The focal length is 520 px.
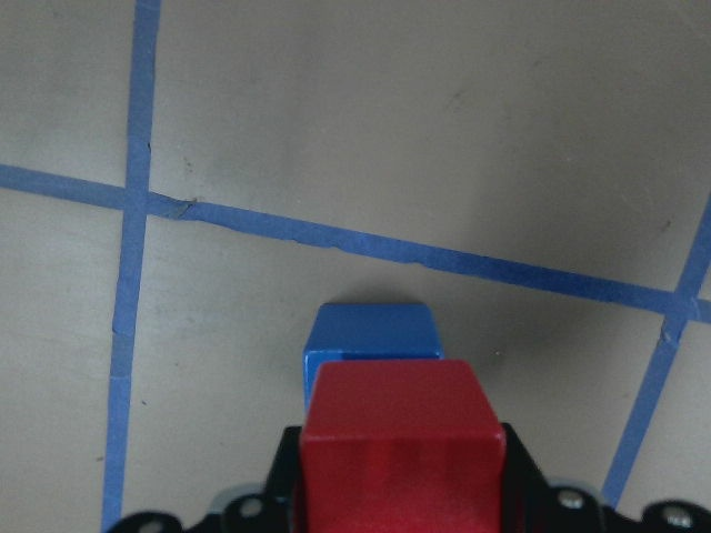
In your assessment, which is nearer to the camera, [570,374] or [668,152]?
[668,152]

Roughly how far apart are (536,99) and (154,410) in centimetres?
21.5

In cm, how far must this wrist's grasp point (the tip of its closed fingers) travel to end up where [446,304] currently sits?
8.0

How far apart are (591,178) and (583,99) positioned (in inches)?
1.22

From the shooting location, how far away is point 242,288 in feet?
0.738

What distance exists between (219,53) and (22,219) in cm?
11.1

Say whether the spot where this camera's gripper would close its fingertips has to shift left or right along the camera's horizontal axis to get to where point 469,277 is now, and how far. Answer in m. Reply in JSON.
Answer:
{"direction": "right", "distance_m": 0.036}

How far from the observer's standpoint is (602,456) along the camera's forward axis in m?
0.239

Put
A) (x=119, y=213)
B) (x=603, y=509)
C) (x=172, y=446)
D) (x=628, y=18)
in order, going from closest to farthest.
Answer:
(x=603, y=509) → (x=628, y=18) → (x=119, y=213) → (x=172, y=446)

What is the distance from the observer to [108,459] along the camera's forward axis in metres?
0.250

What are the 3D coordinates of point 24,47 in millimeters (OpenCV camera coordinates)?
(-132, -87, 203)

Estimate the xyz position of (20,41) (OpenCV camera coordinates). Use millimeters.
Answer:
(-133, -89, 202)

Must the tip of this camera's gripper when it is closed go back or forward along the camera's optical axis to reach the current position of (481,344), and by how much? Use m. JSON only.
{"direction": "forward", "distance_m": 0.067}

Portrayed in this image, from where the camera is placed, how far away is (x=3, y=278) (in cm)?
22.8

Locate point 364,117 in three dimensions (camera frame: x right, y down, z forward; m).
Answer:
(0.003, -0.059, 0.205)

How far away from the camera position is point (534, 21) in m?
0.194

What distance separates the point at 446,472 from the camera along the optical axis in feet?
0.413

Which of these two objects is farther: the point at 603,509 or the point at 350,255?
the point at 350,255

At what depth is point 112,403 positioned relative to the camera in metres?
0.242

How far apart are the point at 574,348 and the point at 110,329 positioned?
8.12 inches

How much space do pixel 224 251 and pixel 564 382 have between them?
0.526ft

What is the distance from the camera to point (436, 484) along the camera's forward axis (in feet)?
0.415

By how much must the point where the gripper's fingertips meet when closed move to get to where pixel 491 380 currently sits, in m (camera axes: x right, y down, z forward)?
(0.048, -0.007, 0.071)

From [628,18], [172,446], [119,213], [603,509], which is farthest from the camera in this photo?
[172,446]

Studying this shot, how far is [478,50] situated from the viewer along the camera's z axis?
7.76 inches

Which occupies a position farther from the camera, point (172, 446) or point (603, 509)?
point (172, 446)

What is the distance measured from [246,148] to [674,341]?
0.200 metres
